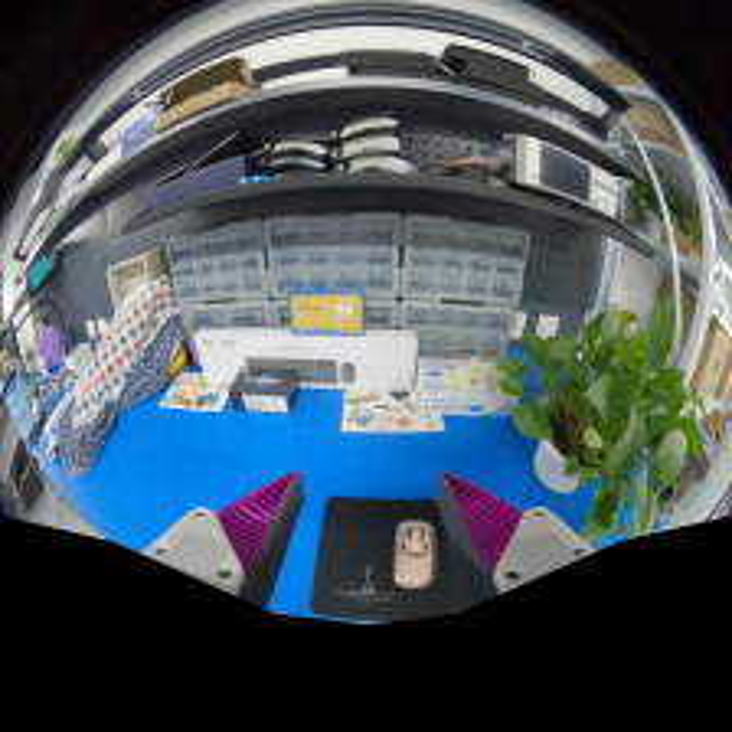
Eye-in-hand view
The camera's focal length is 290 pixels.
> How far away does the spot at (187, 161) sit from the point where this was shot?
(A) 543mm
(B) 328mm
A
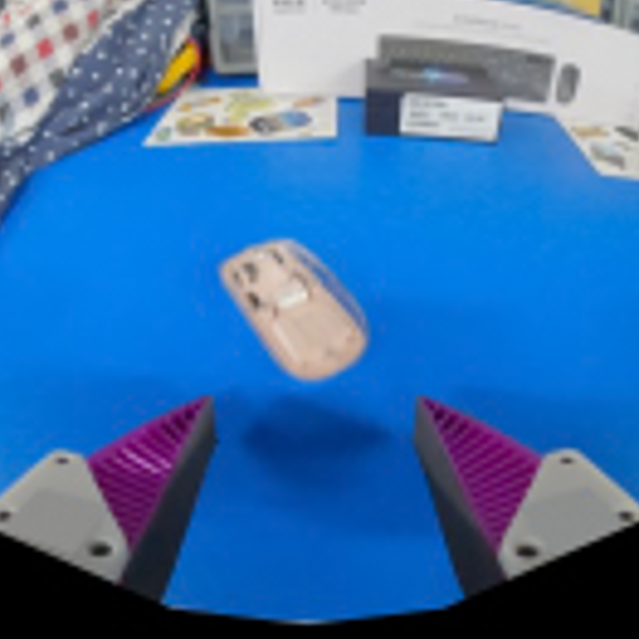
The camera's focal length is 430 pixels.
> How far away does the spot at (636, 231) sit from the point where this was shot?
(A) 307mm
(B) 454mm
A
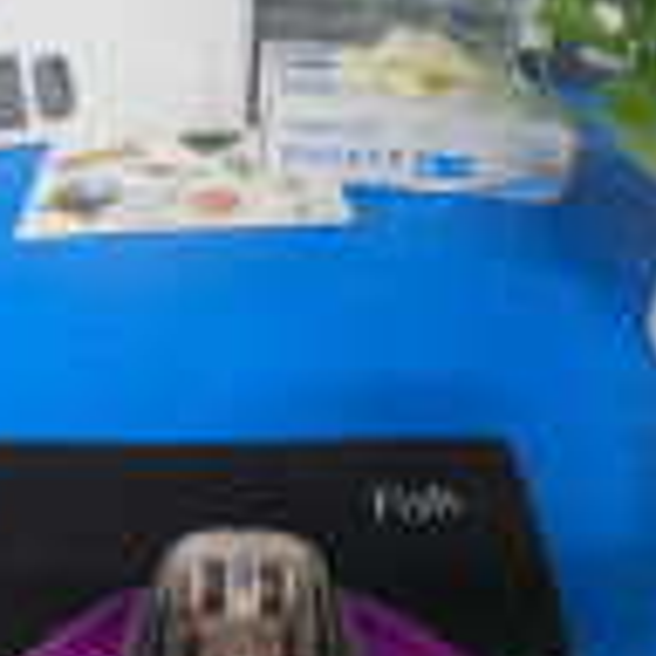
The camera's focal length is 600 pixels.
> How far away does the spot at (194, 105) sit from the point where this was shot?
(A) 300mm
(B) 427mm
B
